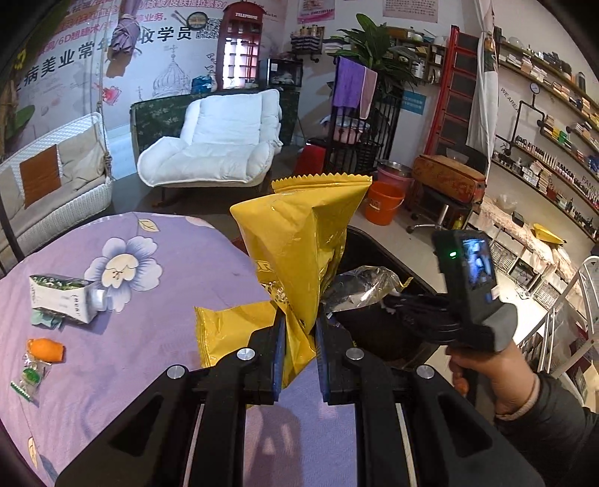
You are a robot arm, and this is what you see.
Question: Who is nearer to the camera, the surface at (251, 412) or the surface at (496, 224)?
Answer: surface at (251, 412)

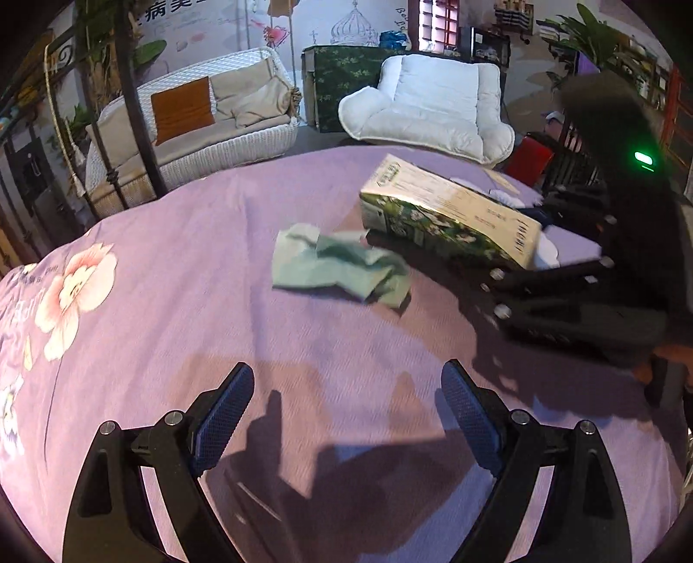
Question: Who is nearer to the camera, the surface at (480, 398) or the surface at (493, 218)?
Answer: surface at (480, 398)

